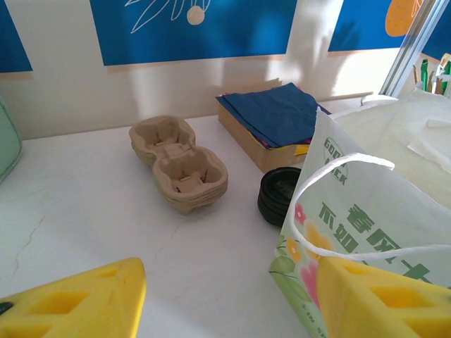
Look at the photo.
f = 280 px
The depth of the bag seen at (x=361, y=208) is 19.3 cm.
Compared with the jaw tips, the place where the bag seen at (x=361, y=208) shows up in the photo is higher.
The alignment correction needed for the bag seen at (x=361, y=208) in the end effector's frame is 9.2 cm right and 3.6 cm down.
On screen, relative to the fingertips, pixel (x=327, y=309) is lower.
